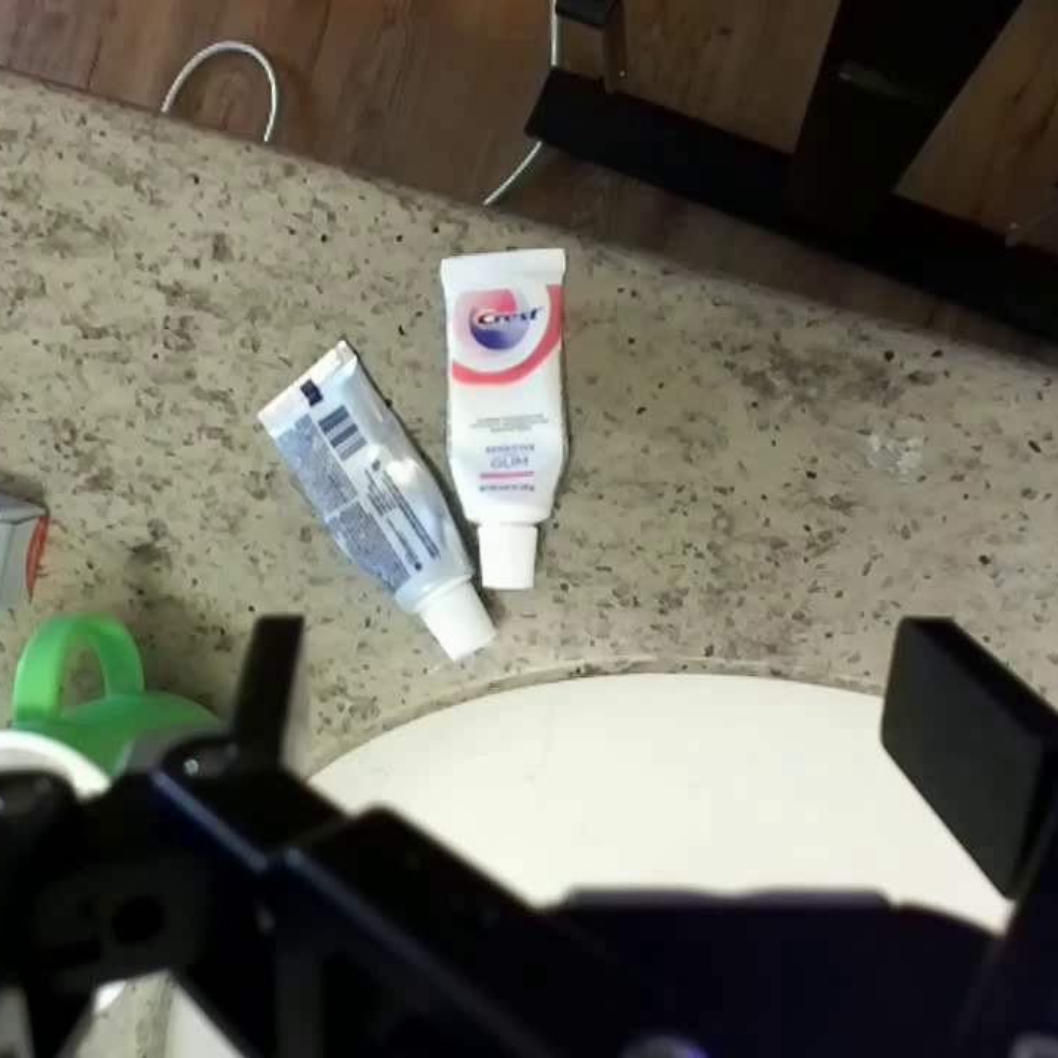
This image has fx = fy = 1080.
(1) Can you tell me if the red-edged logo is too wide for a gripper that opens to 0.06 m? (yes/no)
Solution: no
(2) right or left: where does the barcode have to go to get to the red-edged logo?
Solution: right
